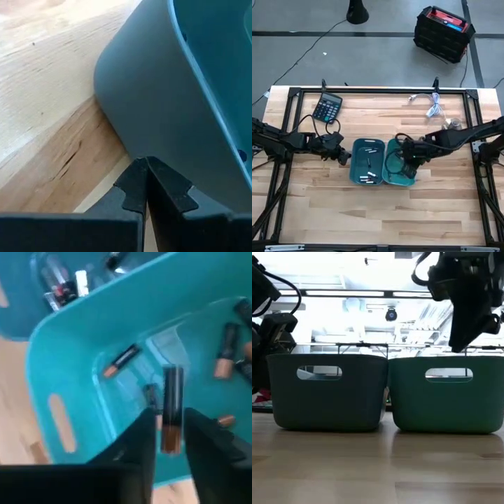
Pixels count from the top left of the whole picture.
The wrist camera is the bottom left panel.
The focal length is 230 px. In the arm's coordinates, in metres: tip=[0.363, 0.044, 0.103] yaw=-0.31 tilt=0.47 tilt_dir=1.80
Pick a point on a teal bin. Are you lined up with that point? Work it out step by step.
Teal bin: at (216, 315)
Going straight down, the gripper lands at: (172, 417)
Gap right in the image: about 0.024 m
Gap up in the image: about 0.080 m
Image right, in the arm's axes = (cos(yaw), sin(yaw)) = (cos(-0.31), sin(-0.31)) = (0.952, -0.305)
Image up, in the arm's axes = (-sin(yaw), cos(yaw)) = (0.305, 0.952)
Move = gap right * image right + gap up * image up = 0.024 * (0.952, -0.305) + 0.080 * (0.305, 0.952) = (0.047, 0.069) m
New position = tip + move = (0.363, 0.044) + (0.047, 0.069) = (0.410, 0.113) m
Distance to move = sqrt(0.047^2 + 0.069^2) = 0.083 m
Lined up (within 0.02 m)? 0.083 >= 0.02, so no
